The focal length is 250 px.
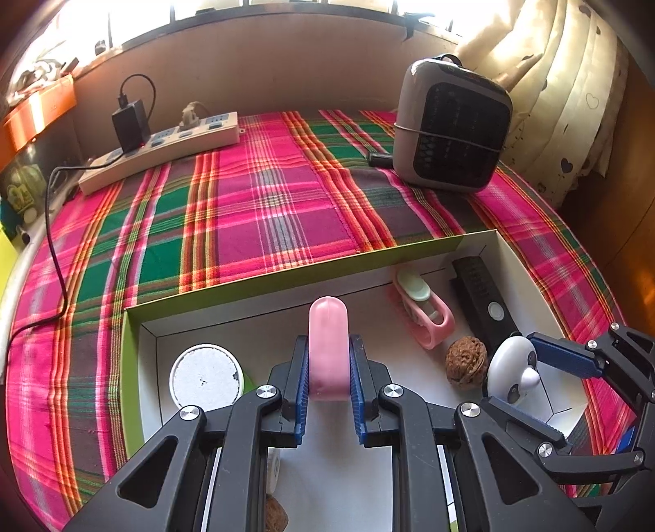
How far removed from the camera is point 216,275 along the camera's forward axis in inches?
6.11

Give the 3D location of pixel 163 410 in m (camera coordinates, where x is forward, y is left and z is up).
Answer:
(0.101, 0.088, -0.071)

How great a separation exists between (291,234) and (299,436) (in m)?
0.141

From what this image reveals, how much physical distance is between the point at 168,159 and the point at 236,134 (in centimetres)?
9.5

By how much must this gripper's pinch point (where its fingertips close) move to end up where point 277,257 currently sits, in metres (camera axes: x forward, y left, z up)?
(0.036, 0.033, 0.049)

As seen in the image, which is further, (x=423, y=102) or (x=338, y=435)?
(x=423, y=102)

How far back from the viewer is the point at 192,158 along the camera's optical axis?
0.823 feet

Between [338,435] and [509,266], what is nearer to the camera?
[338,435]

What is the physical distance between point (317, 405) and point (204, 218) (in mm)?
166

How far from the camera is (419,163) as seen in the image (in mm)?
203

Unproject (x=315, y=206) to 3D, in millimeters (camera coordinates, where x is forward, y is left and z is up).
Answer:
(201, 10, 59)

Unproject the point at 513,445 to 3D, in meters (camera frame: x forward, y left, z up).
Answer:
(0.045, -0.054, -0.048)

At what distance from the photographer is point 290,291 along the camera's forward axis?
13.1 cm

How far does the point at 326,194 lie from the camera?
0.701ft

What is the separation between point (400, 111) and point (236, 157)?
7.16 inches

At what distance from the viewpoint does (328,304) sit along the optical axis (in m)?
0.116

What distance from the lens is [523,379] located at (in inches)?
3.90

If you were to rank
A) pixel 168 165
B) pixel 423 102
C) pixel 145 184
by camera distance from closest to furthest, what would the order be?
pixel 423 102 < pixel 145 184 < pixel 168 165

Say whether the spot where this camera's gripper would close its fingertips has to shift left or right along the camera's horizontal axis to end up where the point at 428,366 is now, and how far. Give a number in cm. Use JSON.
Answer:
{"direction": "right", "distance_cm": 5.7}

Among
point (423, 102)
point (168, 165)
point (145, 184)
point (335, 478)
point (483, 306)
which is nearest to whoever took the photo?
point (335, 478)

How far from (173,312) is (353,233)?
0.133 metres

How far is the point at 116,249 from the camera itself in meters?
0.165

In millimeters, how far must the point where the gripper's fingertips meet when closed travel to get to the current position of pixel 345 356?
28

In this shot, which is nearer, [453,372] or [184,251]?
[453,372]

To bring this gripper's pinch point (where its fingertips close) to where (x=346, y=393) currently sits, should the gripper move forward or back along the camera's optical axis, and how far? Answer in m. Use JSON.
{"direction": "back", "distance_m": 0.031}

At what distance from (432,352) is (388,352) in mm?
27

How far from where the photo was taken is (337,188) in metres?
0.221
